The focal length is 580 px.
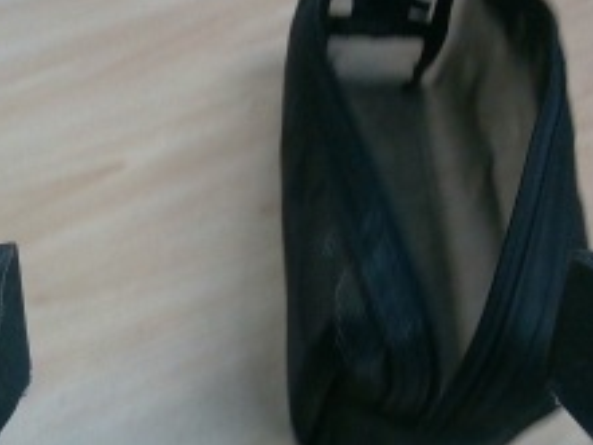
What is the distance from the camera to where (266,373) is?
0.612 ft

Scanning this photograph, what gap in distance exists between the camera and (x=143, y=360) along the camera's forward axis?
185mm

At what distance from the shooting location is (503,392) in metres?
0.144

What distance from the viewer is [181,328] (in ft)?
0.640

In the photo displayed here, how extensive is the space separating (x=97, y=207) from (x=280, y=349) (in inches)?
3.78

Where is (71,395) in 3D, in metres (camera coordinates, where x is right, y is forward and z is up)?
(-0.071, 0.175, -0.055)

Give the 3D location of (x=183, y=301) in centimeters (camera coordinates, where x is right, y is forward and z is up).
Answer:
(-4.0, 20.3, -2.8)

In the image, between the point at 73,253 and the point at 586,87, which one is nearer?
the point at 73,253

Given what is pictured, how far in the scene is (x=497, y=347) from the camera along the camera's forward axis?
13.9cm

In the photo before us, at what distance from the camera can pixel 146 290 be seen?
20.4cm

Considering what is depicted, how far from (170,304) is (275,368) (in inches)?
1.73

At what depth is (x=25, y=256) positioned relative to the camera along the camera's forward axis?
209mm

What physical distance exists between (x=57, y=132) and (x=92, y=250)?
75 mm

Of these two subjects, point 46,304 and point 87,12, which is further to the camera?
point 87,12

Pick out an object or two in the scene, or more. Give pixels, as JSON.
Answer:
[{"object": "pouch", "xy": [427, 231]}]

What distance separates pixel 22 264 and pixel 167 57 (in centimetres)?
14.5

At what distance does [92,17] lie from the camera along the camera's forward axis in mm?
327

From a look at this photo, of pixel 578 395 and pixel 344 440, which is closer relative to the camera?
pixel 578 395
